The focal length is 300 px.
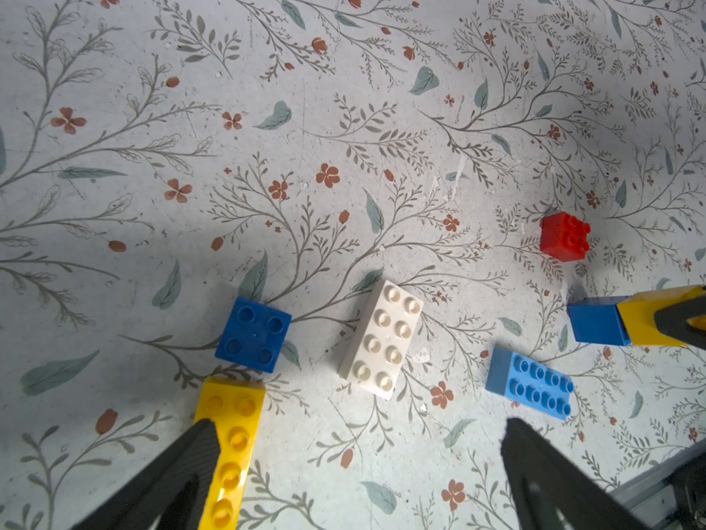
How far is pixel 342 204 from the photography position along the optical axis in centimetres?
21.0

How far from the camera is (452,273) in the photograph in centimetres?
23.3

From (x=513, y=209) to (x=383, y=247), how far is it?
0.440 feet

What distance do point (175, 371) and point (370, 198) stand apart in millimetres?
159

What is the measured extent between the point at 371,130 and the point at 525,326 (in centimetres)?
19.7

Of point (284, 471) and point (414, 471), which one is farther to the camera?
point (414, 471)

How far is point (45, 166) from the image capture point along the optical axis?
0.157 meters

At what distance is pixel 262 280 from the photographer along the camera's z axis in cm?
18.6

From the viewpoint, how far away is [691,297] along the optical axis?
7.54 inches

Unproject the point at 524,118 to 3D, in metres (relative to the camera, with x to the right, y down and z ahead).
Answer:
(0.165, -0.132, 0.282)

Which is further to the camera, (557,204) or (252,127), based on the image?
(557,204)

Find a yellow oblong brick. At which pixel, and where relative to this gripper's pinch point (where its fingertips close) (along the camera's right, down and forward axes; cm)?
(233, 441), offset (-6.2, 3.2, 5.5)

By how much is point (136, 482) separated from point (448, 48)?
0.327 meters

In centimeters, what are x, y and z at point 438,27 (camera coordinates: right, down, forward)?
(7.6, -19.6, 26.1)

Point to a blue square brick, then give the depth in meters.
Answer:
(253, 332), 0.162 meters

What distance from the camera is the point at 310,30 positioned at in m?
0.219

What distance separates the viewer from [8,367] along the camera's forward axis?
14.3 cm

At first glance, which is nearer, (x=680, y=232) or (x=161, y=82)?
(x=161, y=82)

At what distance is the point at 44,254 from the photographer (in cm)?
15.3
